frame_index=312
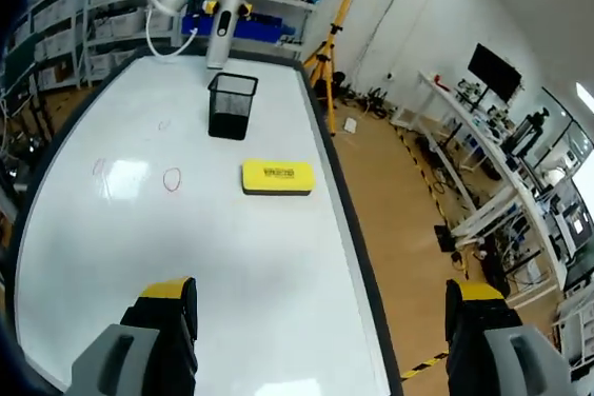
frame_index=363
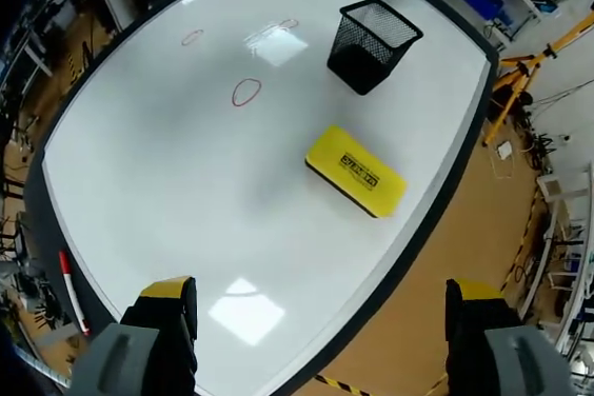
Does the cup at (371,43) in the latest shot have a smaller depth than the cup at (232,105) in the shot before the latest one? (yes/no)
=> Yes
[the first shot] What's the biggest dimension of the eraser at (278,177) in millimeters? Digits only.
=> 110
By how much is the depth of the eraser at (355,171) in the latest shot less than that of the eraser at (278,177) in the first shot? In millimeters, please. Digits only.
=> 97
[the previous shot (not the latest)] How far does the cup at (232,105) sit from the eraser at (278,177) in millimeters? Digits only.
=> 142
